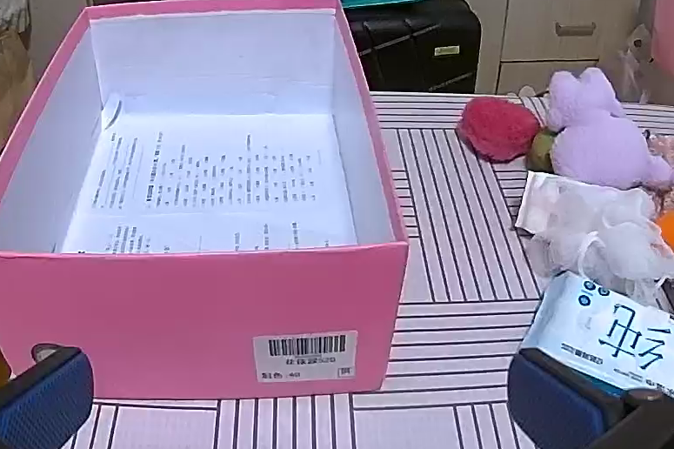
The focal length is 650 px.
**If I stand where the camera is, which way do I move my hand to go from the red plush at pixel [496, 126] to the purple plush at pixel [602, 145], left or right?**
right

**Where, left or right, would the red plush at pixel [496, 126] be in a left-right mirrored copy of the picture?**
left

